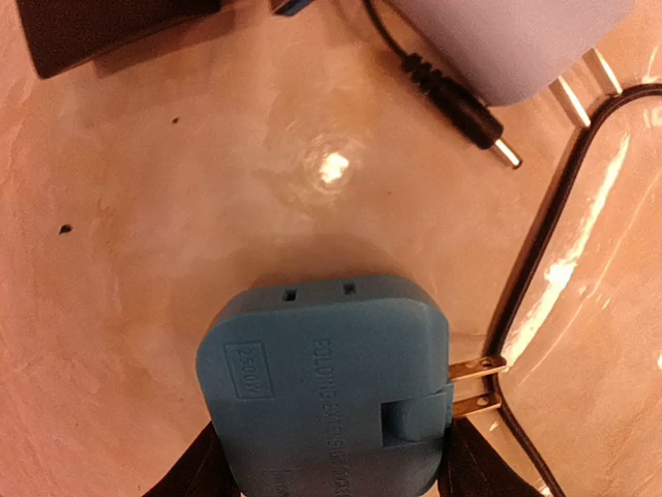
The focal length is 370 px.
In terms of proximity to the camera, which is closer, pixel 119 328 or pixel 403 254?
pixel 403 254

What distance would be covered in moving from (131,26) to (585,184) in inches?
4.57

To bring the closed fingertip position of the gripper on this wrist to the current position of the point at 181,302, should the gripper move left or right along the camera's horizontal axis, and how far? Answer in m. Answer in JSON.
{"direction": "left", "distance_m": 0.047}

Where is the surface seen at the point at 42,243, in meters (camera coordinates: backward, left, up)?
(-0.108, 0.109, 0.002)

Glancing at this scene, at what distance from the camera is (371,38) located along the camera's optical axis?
7.7 cm

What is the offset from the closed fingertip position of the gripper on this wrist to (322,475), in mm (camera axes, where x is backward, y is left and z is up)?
(15, 4, -6)

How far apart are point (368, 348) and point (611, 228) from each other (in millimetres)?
73

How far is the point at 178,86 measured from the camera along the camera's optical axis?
86 mm

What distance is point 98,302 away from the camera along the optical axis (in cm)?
10.9

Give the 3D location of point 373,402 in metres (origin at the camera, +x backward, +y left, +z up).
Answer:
(-0.075, -0.009, -0.034)

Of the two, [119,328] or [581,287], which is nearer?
[581,287]

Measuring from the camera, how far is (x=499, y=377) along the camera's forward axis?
94 mm

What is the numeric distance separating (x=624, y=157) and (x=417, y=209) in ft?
0.198

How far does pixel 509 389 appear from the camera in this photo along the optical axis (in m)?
0.095

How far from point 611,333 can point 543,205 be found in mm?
48

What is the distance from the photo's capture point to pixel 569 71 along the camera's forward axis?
7.1cm

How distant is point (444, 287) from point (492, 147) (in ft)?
0.121

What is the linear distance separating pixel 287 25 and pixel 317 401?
8.9cm

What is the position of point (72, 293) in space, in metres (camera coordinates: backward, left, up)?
(-0.111, 0.096, -0.016)

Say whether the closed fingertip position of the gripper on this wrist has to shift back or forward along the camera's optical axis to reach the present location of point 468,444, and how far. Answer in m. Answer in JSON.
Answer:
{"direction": "back", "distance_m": 0.021}

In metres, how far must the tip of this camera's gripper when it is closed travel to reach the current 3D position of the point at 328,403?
0.026

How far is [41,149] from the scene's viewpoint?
0.098 meters

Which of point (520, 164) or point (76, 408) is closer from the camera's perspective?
point (520, 164)

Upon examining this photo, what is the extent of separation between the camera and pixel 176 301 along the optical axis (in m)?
0.103

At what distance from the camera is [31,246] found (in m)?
0.110
